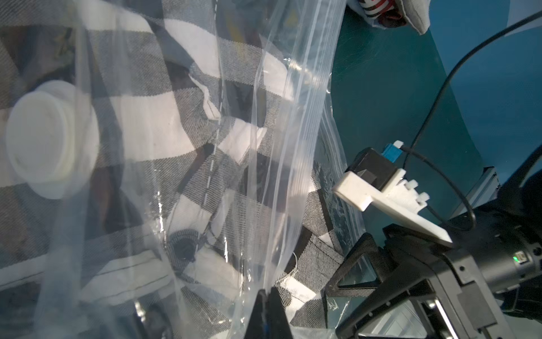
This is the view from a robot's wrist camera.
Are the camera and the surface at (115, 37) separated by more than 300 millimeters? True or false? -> false
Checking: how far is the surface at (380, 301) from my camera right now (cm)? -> 15.5 centimeters, roughly.
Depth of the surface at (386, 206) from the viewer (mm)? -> That's 157 millimeters.
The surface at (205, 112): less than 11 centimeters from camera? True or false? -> false
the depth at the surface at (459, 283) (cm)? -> Depth: 13.6 centimeters.
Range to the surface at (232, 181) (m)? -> I'd say 0.177 meters.
